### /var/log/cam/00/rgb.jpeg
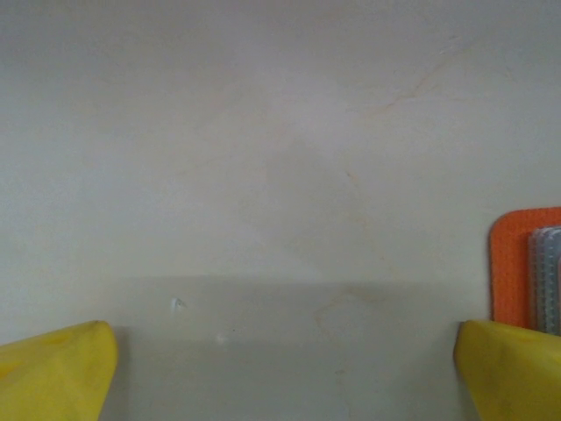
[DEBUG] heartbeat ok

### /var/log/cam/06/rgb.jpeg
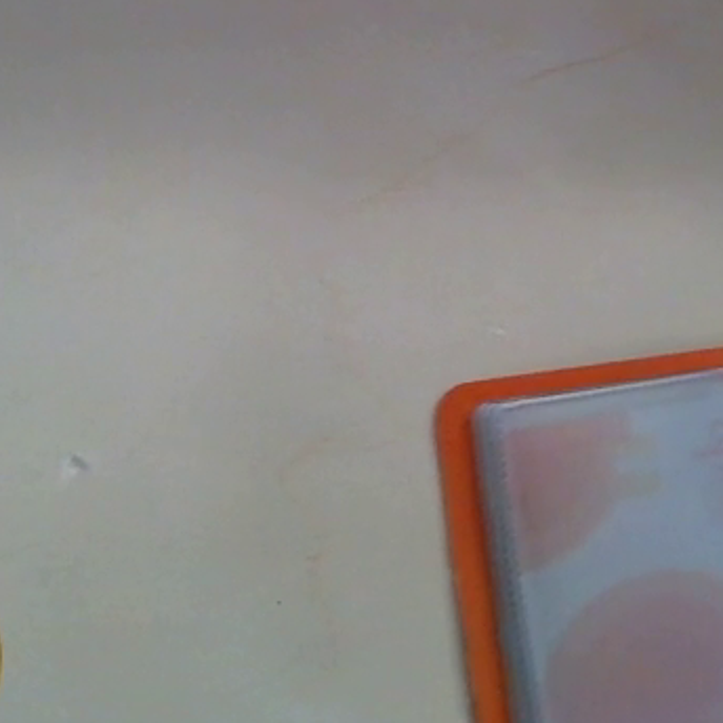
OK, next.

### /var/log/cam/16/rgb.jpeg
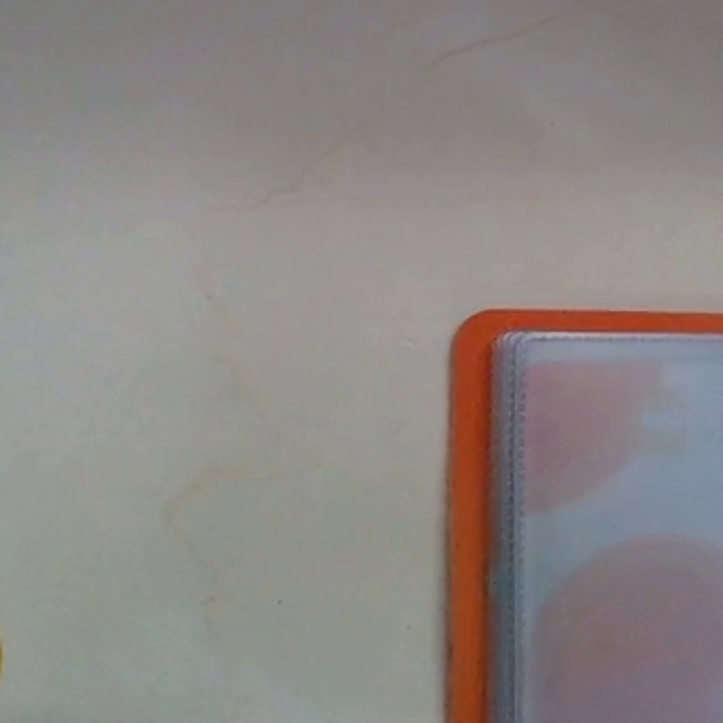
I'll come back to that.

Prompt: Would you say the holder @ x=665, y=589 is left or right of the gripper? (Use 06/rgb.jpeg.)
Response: Should be right.

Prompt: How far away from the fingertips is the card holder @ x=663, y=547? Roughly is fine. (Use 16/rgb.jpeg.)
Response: 0.09 meters in a straight line.

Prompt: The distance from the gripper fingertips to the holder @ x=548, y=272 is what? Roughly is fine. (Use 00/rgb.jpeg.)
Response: Close to 0.07 meters.

